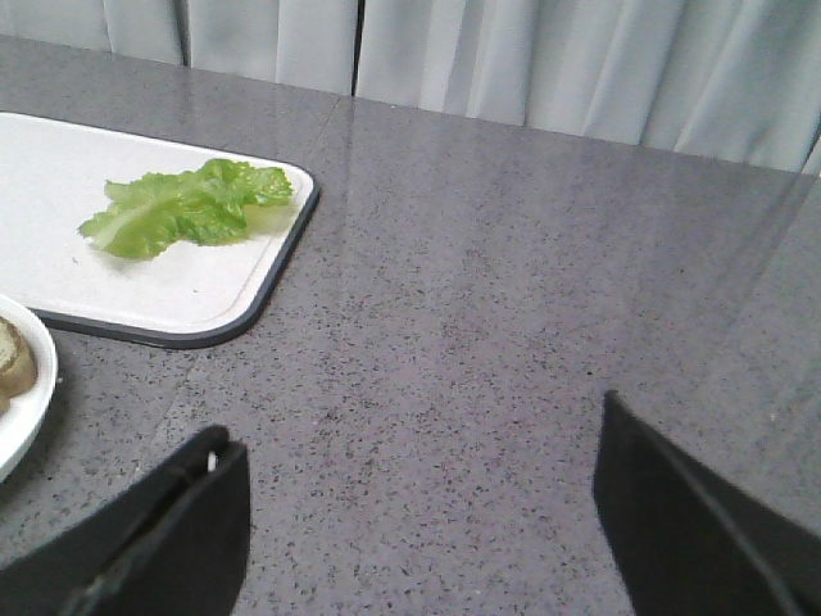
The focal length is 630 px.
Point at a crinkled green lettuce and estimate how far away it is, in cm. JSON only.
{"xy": [158, 211], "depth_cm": 44.1}
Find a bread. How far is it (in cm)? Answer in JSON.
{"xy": [21, 368], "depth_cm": 31.4}
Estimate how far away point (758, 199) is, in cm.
65.4
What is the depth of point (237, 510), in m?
0.11
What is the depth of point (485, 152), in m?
0.66
